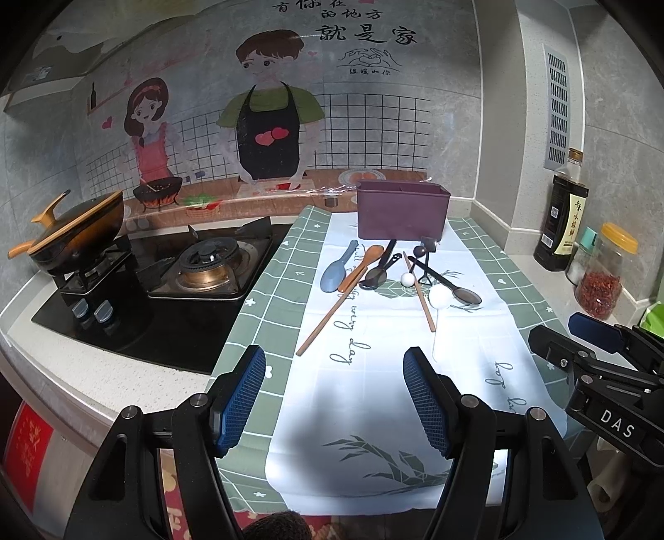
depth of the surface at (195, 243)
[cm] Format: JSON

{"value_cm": 48.7}

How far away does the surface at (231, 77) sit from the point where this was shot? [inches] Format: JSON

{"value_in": 17.6}

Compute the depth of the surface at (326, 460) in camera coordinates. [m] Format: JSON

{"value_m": 0.174}

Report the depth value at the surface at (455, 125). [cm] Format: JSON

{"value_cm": 49.7}

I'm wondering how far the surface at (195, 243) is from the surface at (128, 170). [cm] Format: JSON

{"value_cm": 46.9}

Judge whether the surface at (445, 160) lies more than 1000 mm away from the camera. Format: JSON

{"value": false}

